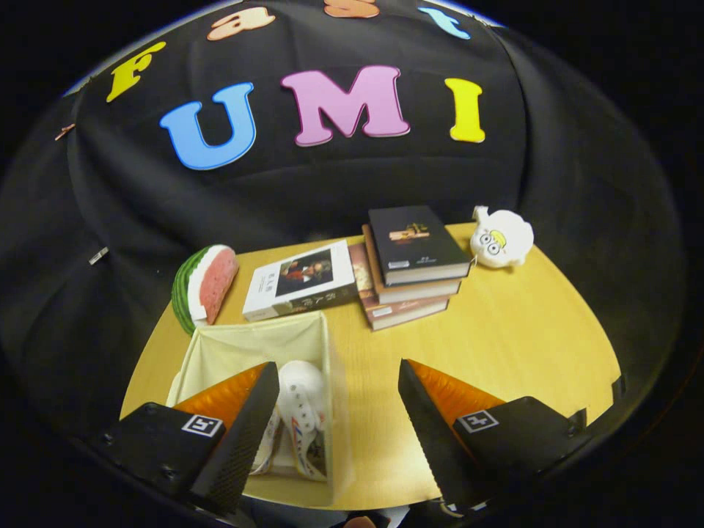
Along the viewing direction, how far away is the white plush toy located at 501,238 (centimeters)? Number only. 51.6
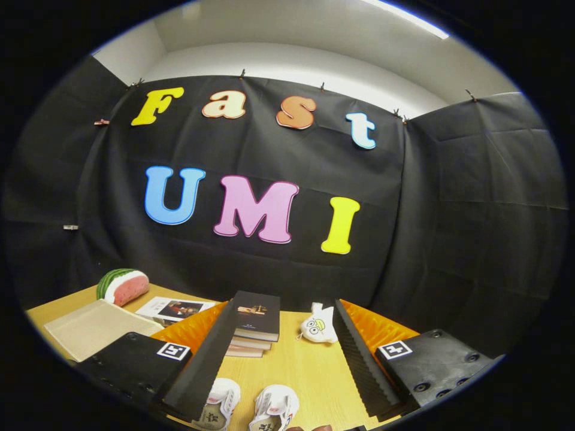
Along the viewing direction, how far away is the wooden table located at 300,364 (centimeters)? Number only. 38.5
